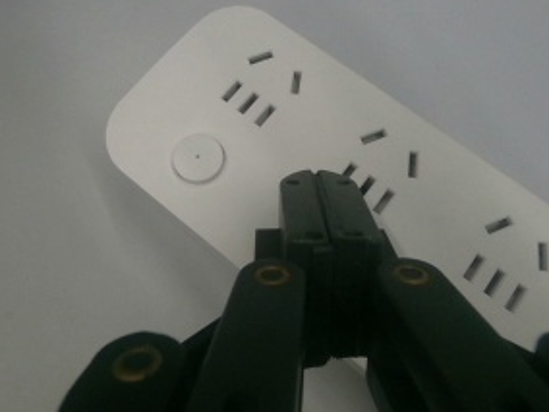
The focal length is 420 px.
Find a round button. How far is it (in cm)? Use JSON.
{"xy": [200, 157], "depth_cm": 12.0}
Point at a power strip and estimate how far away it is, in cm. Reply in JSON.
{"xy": [401, 171], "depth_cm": 12.0}
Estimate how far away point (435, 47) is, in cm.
16.9
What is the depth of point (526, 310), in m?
0.109
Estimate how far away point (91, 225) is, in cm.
14.7
